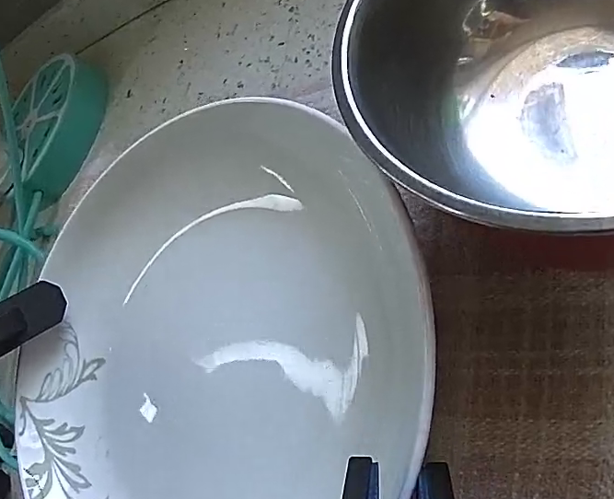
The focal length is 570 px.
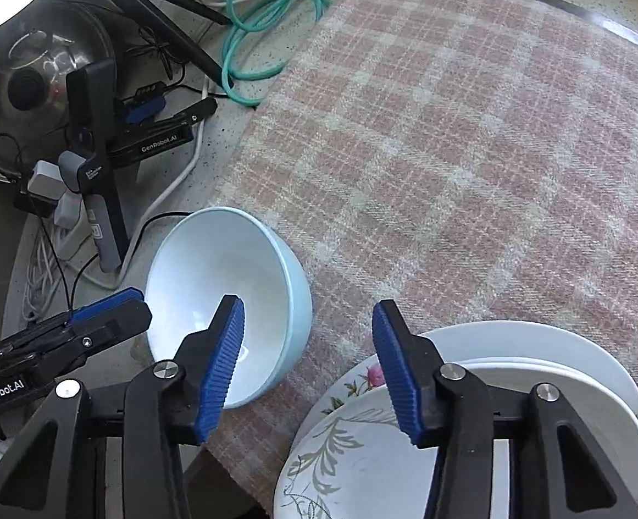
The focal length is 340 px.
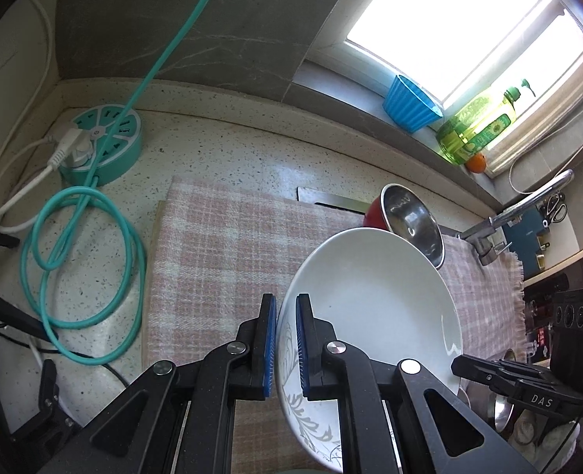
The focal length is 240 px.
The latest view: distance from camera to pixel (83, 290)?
15 centimeters

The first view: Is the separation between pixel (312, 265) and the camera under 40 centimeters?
Yes

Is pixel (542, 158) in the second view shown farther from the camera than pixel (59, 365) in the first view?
No

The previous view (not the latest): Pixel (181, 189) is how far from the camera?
32 centimeters

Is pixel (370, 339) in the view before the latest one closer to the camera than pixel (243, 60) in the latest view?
Yes

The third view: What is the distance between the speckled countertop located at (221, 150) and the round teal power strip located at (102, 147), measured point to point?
15 centimeters

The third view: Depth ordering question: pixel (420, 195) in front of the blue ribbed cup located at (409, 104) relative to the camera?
No

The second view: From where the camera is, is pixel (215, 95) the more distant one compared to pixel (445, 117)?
Yes

